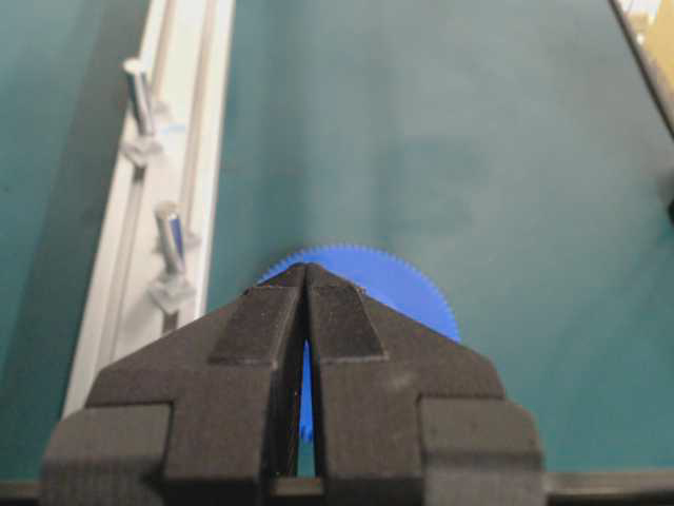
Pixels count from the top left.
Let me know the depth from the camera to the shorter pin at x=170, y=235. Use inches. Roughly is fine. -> 14 inches from the camera.
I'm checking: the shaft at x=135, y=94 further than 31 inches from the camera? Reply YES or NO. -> NO
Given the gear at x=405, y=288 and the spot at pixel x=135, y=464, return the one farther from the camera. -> Looks like the gear at x=405, y=288.
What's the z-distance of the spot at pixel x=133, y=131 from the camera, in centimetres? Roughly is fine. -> The spot at pixel x=133, y=131 sits about 42 centimetres away.
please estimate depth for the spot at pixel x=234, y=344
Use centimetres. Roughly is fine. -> Looks like 11 centimetres.
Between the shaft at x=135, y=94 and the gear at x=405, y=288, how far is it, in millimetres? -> Roughly 194 millimetres in a straight line.
